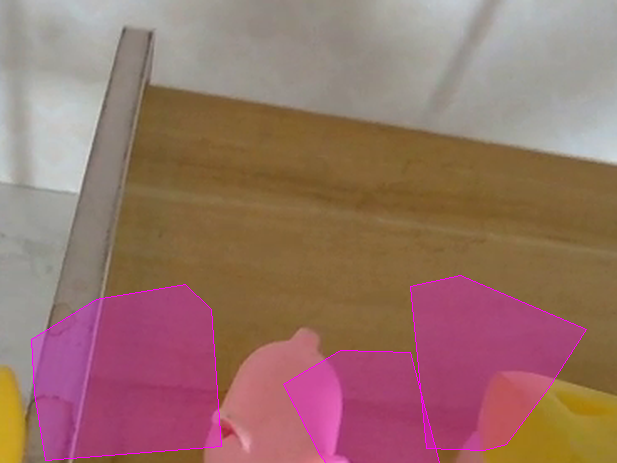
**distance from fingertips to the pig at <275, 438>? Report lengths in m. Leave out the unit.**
0.060

